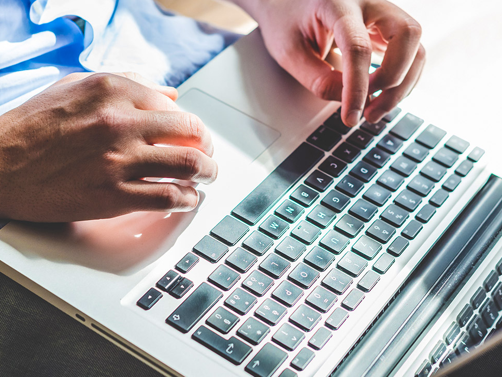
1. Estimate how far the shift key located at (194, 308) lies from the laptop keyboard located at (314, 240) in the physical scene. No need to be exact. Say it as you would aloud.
ninety-nine millimetres
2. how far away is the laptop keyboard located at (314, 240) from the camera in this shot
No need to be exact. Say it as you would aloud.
five hundred seventy-five millimetres
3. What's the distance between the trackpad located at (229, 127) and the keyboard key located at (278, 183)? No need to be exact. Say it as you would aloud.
seventy-three millimetres
